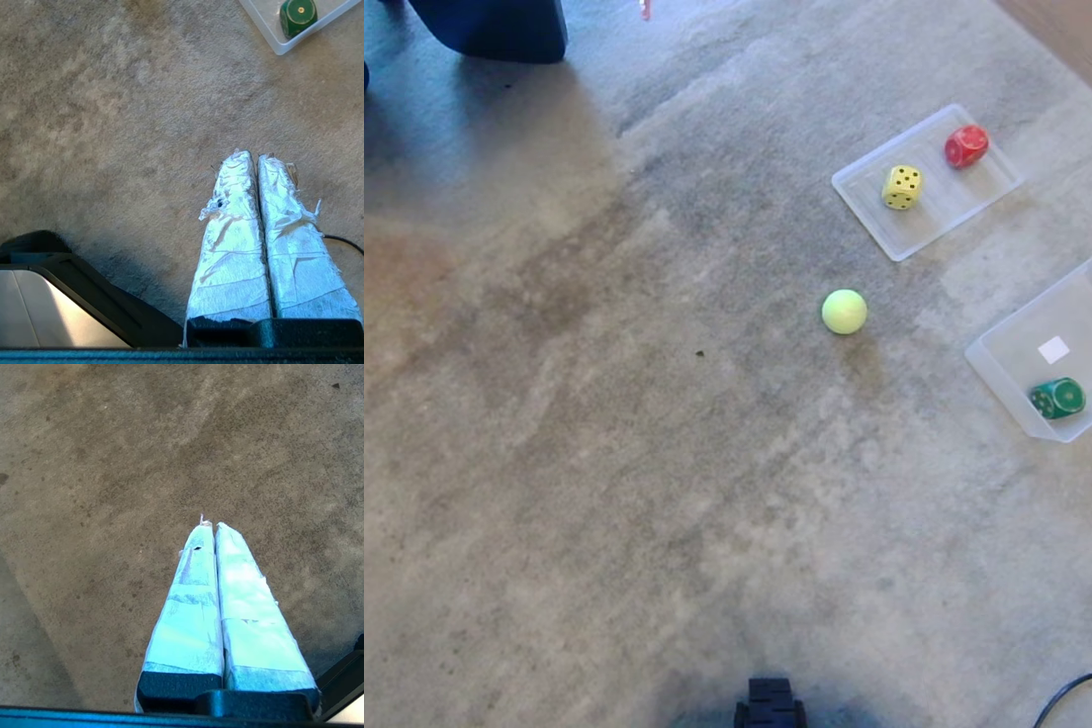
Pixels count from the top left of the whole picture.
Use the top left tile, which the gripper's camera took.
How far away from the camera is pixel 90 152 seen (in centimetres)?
60.7

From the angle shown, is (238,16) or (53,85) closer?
(238,16)

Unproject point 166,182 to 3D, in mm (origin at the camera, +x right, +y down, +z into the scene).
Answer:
(-24, 2, 581)

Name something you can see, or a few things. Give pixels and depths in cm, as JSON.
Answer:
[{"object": "green die", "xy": [298, 16], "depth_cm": 48.9}]

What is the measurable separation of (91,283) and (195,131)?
0.980 feet

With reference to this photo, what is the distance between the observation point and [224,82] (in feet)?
1.840

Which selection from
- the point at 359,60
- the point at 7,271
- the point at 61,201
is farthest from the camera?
the point at 61,201

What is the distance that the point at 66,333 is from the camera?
0.357m

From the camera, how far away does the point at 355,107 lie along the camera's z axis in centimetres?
52.1

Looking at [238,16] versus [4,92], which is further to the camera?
[4,92]

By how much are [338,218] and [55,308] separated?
17.31 inches

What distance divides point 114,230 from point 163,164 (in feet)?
0.482

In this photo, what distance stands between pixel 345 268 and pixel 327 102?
289mm

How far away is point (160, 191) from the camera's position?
0.583 m

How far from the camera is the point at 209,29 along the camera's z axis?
1.852ft

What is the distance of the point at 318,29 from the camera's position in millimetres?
531

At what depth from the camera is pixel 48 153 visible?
621 mm

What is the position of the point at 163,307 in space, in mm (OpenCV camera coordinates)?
(-30, 222, 583)
